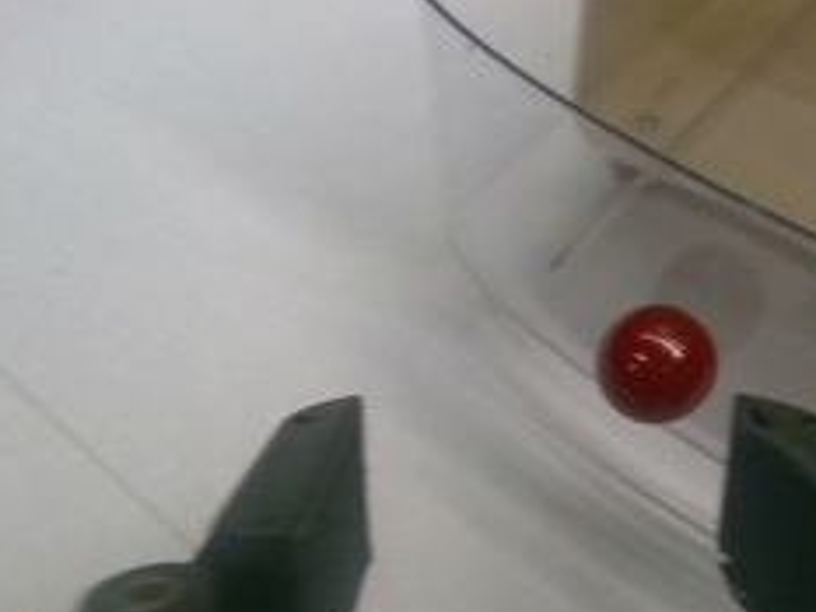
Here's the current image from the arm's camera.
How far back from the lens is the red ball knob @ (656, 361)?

0.092 meters

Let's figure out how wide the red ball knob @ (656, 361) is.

0.015 meters

